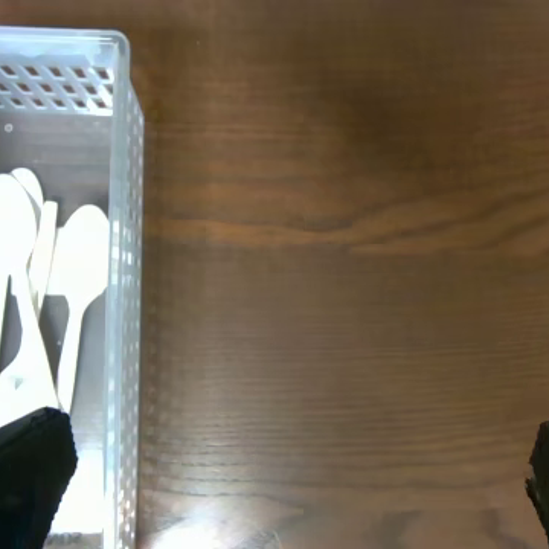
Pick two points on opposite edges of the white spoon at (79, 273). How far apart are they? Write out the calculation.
Actual size ≈ 12.8 cm
Opposite edges: (58, 397), (91, 206)
Size in the image = √((91 - 58)² + (397 - 206)²) = 194 px
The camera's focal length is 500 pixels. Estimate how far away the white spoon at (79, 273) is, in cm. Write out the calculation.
Depth = focal length × actual size / size in the image = 500 × 12.8 / 194 = 33.0 cm
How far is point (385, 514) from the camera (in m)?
0.344
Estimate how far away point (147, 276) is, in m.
0.340
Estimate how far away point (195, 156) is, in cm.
34.7
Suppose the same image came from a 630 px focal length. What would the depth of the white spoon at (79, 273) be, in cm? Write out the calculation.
Depth = focal length × actual size / size in the image = 630 × 12.8 / 194 = 41.6 cm
